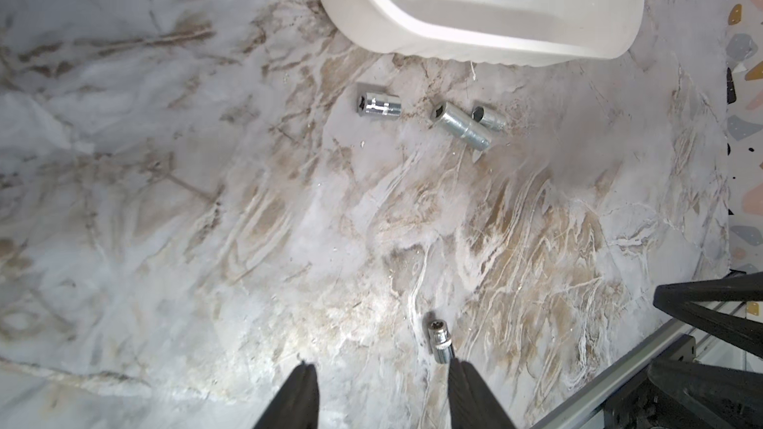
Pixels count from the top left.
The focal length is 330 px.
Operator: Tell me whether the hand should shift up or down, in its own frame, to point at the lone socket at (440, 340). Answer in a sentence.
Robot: In the end effector's frame, the vertical direction toward the lone socket at (440, 340) is down.
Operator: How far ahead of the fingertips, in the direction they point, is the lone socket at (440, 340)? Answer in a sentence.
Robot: Along where the gripper points, the separation between its tips and the lone socket at (440, 340) is 10.2 cm.
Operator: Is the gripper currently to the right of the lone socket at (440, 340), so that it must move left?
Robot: no
